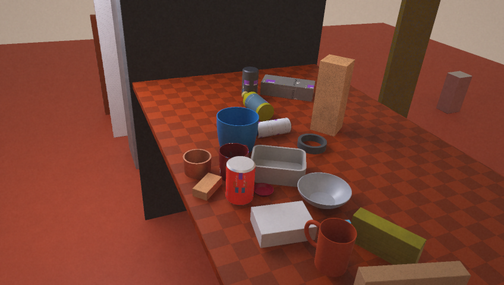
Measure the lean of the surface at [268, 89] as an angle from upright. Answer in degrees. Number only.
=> 0
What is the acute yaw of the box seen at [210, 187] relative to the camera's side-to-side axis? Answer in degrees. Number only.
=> 66
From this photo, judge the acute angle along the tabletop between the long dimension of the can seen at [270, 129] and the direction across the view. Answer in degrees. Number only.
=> 24
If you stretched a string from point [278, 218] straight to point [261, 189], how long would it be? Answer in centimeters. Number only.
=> 17
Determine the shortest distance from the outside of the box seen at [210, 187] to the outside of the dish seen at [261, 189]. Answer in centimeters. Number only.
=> 9
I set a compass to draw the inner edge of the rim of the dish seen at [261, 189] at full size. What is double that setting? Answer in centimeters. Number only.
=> 5
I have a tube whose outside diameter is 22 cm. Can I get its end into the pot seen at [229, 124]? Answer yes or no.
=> No
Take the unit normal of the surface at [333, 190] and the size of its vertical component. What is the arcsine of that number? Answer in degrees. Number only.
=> 50
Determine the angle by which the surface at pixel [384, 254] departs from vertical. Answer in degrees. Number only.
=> 0
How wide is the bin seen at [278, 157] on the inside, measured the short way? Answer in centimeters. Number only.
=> 11
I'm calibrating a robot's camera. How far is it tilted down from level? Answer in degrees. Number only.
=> 30
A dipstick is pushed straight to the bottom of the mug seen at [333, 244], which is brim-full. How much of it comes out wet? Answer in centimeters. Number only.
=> 9
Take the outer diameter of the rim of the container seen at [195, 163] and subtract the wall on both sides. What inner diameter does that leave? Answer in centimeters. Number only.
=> 7
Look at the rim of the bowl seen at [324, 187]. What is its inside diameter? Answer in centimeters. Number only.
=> 14
